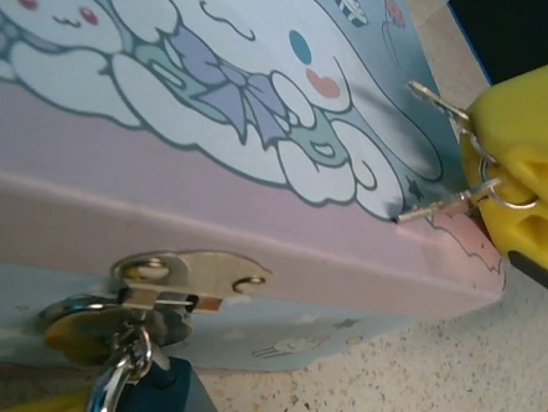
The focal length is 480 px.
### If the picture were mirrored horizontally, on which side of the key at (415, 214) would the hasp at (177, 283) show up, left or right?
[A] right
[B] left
[A]

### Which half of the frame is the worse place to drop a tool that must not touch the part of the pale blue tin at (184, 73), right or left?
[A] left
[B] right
[A]

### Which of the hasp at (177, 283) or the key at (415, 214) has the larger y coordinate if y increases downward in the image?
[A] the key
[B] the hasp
[B]

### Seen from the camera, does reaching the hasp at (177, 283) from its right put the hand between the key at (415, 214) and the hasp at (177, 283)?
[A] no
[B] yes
[B]

